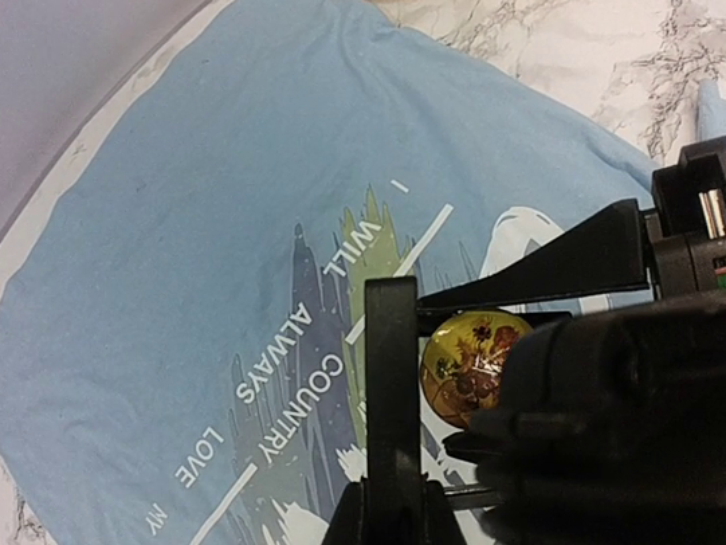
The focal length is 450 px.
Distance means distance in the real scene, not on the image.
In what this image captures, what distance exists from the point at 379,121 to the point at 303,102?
0.057 metres

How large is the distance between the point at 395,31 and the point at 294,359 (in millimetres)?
236

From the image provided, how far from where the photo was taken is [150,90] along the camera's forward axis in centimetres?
33.4

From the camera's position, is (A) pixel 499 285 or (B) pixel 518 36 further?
(B) pixel 518 36

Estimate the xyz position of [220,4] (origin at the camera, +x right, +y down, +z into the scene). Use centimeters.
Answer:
(-13.3, -24.2, 35.0)

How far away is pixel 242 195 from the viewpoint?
0.286 metres

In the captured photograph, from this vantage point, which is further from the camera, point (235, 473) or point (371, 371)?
point (235, 473)

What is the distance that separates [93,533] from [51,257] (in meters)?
0.216

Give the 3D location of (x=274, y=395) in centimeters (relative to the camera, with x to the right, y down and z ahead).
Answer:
(-5.1, 7.0, 24.9)

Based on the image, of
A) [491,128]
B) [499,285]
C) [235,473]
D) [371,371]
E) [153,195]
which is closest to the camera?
[371,371]

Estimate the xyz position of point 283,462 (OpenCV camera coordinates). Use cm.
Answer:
(-4.6, 10.7, 23.8)

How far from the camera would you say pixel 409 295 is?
0.273 ft

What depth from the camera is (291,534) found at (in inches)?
8.90

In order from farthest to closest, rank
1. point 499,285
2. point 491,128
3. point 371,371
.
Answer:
point 491,128, point 499,285, point 371,371

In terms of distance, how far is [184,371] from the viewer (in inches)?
10.37

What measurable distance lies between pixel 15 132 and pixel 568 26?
1.550ft

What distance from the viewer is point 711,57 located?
247 millimetres

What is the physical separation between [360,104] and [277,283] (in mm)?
129

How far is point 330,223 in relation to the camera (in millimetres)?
268

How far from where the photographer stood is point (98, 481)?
0.256 metres

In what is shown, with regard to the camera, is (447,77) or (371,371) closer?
(371,371)

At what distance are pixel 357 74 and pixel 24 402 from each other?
360mm

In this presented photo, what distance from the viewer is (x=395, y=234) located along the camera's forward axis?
0.258 meters
